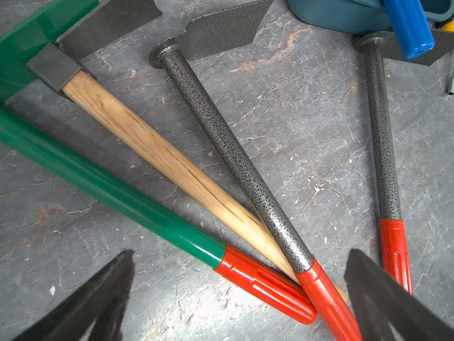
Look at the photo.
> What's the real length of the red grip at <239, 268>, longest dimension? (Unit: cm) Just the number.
10.6
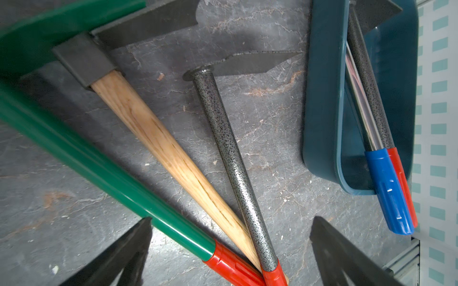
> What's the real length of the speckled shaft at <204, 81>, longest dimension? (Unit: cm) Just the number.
22.7
